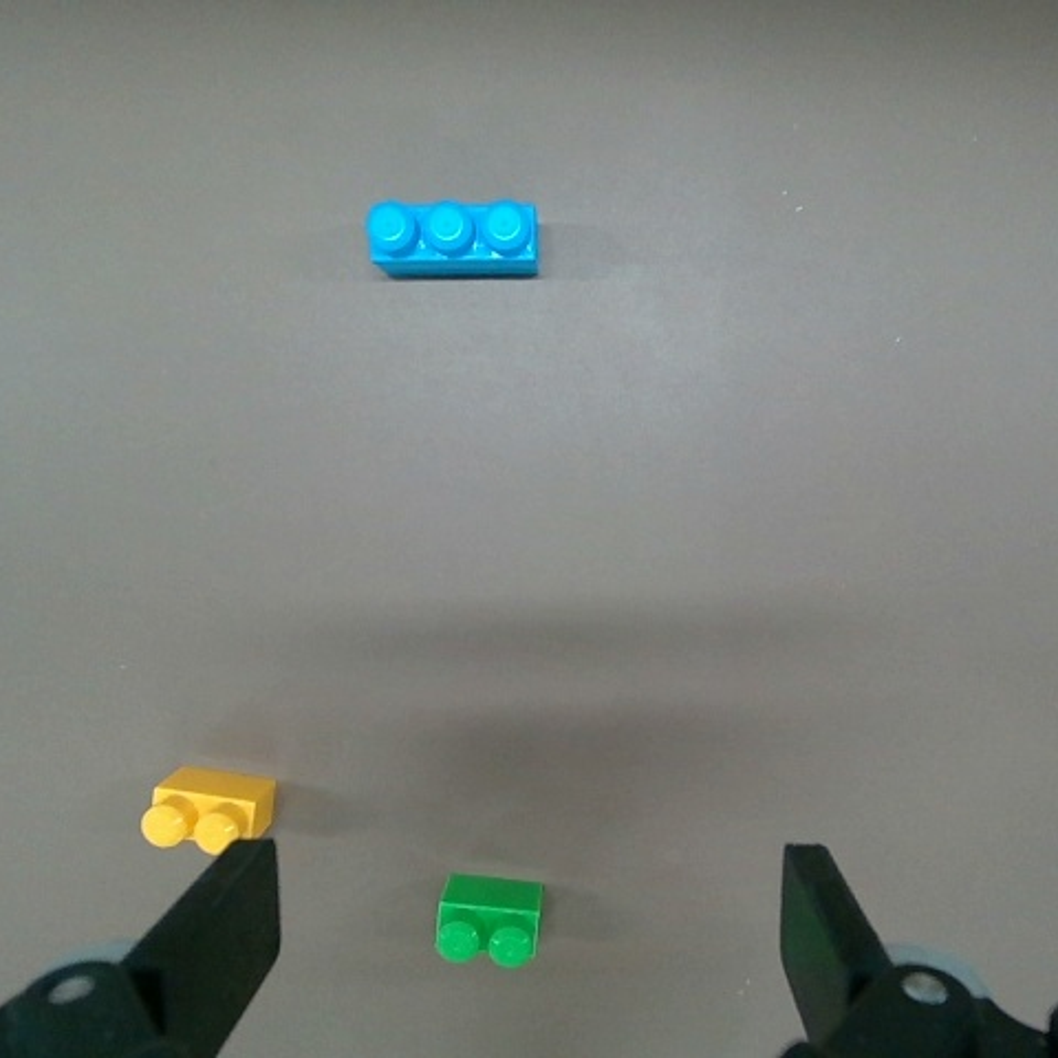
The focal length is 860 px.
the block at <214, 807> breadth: 0.07 metres
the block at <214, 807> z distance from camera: 0.52 metres
